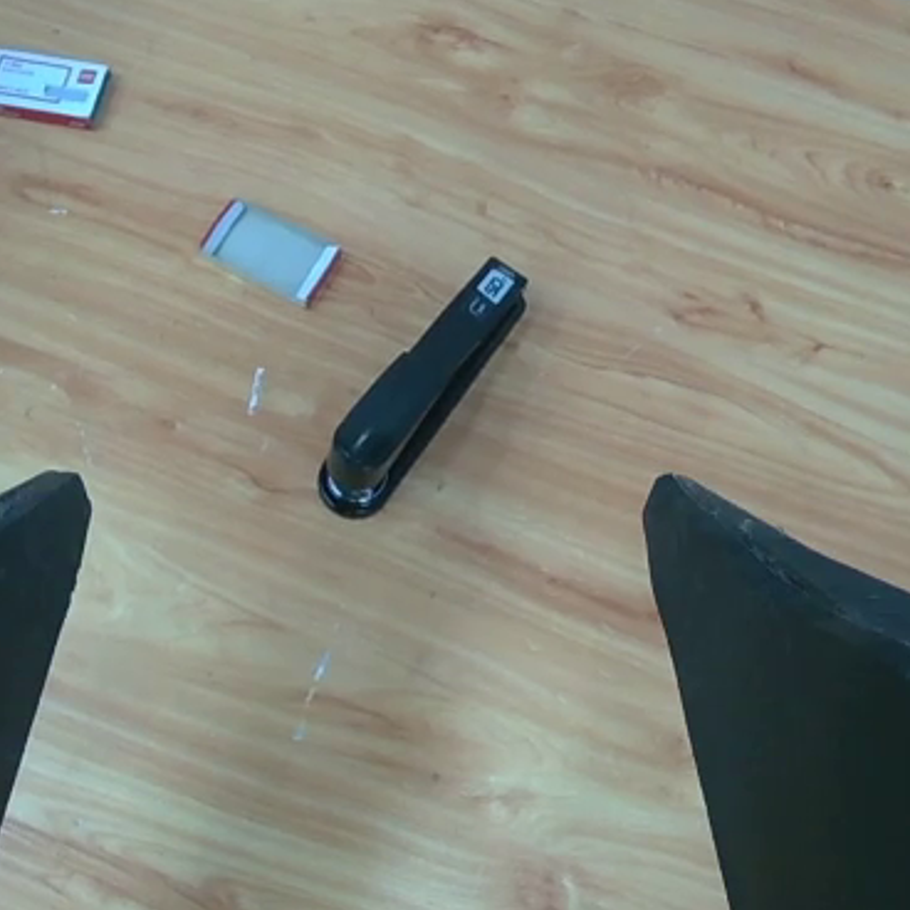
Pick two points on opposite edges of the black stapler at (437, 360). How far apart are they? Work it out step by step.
Actual size ~ 15.1 cm
Endpoints: (330, 508), (506, 266)
Size in pixels = sqrt((506 - 330)**2 + (508 - 266)**2) = 299 px
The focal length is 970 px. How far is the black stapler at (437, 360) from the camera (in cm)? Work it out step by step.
Distance from the camera = focal length * actual size / size in pixels = 970 * 15.1 / 299 = 49.0 cm
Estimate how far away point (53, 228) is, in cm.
53.2
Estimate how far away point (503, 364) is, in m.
0.51
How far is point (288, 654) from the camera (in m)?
0.45
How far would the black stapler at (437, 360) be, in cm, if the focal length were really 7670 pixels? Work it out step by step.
Distance from the camera = focal length * actual size / size in pixels = 7670 * 15.1 / 299 = 387.3 cm
